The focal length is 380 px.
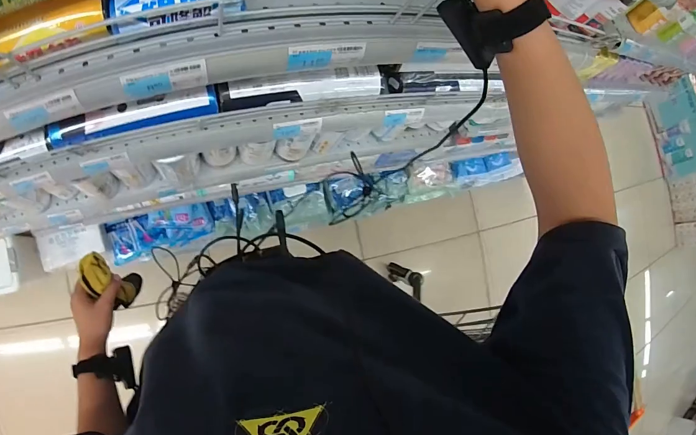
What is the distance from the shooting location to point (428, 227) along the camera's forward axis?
1.662 meters

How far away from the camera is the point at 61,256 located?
2.952 ft

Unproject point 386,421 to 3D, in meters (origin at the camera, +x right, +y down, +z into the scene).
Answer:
(0.031, 0.128, 0.219)

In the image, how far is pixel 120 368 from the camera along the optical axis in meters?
0.471

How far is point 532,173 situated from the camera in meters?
0.313

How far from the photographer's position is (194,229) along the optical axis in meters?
1.151

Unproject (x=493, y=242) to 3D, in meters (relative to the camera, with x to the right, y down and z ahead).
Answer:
(0.761, 0.117, 1.876)

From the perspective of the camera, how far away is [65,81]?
264mm

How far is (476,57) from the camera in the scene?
0.324m

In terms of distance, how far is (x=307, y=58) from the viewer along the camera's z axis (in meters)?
0.352

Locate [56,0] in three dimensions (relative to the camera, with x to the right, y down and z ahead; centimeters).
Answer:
(-22.9, -19.2, 21.1)

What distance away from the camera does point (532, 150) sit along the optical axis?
0.981 ft
